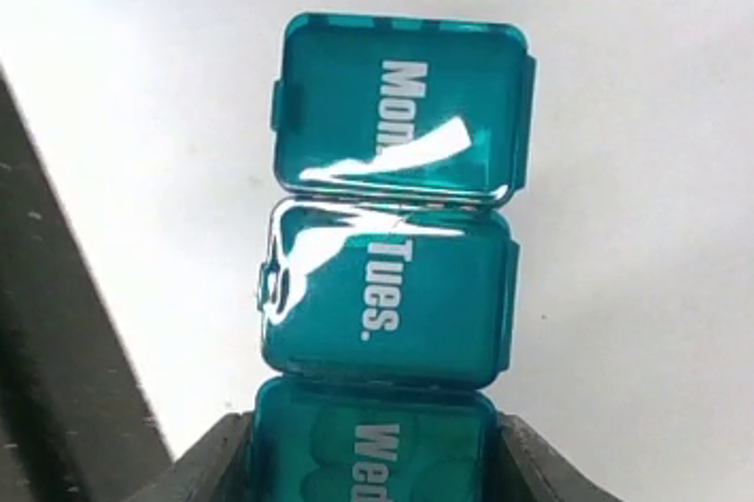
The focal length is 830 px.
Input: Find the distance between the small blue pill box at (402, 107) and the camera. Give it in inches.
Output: The small blue pill box at (402, 107) sits about 5.3 in away.
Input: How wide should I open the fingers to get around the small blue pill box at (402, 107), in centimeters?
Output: Something like 2.9 cm.
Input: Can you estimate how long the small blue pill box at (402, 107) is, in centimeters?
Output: I'd guess 4.2 cm.
